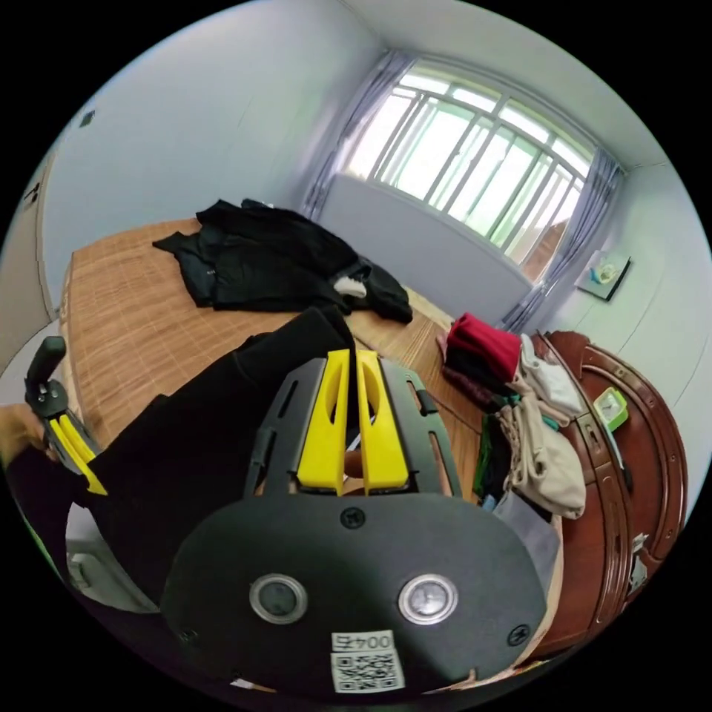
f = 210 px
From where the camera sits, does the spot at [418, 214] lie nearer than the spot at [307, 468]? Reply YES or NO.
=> NO
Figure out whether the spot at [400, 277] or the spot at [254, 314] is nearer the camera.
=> the spot at [254, 314]
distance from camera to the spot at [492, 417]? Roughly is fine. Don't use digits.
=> twenty-four inches
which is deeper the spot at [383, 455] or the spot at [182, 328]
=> the spot at [182, 328]
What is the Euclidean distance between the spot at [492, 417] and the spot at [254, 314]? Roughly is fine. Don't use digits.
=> thirty-two inches
